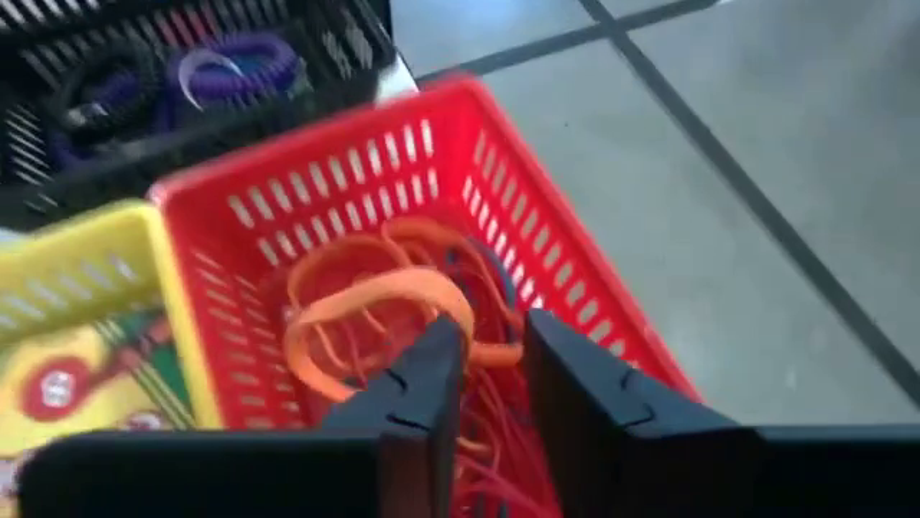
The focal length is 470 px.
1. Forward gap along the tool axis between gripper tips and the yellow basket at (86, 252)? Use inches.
Approximately 1.3 inches.
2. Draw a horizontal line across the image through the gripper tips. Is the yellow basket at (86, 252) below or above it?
In the image, the yellow basket at (86, 252) is above the gripper tips.
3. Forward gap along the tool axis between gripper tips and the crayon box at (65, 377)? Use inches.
Approximately 0.7 inches.
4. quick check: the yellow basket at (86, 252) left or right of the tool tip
Left, no doubt.
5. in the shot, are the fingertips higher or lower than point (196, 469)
In the shot, the fingertips appear higher than point (196, 469).
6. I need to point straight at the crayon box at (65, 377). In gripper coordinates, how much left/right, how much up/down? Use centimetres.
Move the gripper 12.4 centimetres to the left and 2.4 centimetres down.
